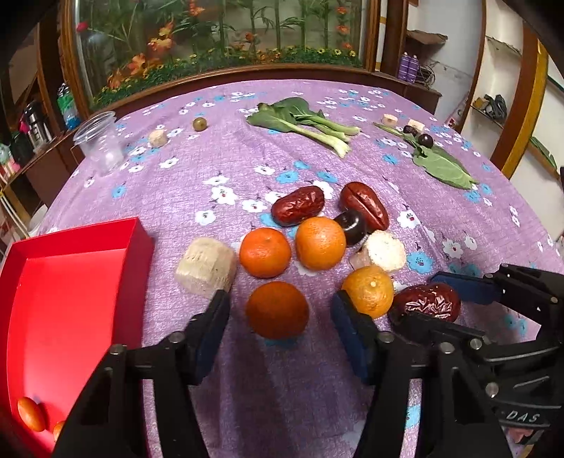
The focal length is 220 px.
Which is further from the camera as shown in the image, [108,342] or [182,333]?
[108,342]

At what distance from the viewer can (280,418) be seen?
0.088 metres

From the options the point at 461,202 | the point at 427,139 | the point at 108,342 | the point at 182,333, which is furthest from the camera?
the point at 427,139

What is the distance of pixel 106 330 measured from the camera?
0.109m

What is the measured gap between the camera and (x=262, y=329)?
0.106m

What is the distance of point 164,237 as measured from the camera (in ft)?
0.547

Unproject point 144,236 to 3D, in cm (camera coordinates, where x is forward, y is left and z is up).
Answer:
(14.4, 10.6, 0.1)

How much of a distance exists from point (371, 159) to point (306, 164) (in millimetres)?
85

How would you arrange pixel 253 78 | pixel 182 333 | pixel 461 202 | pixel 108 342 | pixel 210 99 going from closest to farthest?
pixel 182 333 < pixel 108 342 < pixel 461 202 < pixel 210 99 < pixel 253 78

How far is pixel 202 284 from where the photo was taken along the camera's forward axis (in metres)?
0.117

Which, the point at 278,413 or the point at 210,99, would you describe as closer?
the point at 278,413

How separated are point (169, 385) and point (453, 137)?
570 mm

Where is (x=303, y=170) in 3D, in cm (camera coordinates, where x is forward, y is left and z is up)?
(21.4, -2.3, 6.9)

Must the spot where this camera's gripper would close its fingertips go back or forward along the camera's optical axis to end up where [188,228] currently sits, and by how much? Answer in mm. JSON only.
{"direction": "forward", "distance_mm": 43}

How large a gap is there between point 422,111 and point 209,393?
68.2 centimetres

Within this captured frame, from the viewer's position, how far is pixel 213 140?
0.272 meters

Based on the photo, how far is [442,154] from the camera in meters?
0.268

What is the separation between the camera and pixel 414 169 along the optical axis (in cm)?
23.0

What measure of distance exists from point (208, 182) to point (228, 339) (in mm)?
153

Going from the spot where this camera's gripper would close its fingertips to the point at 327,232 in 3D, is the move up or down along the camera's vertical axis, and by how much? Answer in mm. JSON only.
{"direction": "up", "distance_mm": 38}

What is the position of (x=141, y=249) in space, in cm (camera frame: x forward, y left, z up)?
(13.7, 10.4, -0.9)

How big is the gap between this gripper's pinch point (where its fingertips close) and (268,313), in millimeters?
26

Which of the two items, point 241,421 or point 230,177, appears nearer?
point 241,421

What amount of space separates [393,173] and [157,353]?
26.5cm

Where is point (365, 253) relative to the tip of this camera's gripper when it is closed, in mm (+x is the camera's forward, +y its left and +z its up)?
(3, -55, 25)

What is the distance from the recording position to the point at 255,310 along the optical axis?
108 mm

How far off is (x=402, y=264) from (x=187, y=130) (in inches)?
13.94
